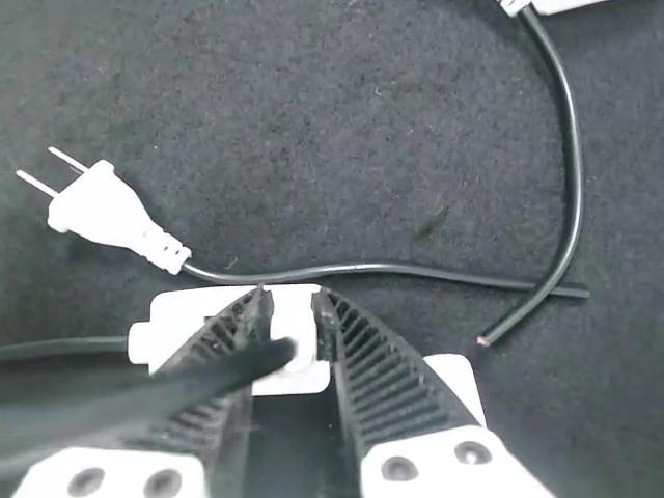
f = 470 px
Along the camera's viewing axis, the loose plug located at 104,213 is 13.8 centimeters out.
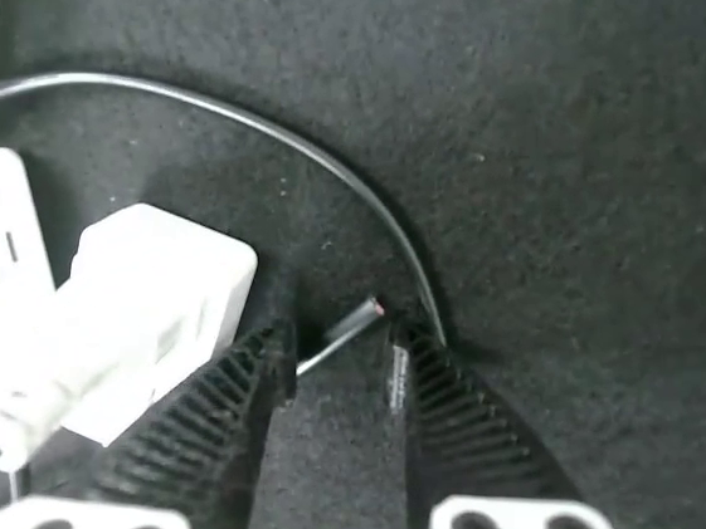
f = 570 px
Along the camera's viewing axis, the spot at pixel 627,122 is 9.6 centimeters out.
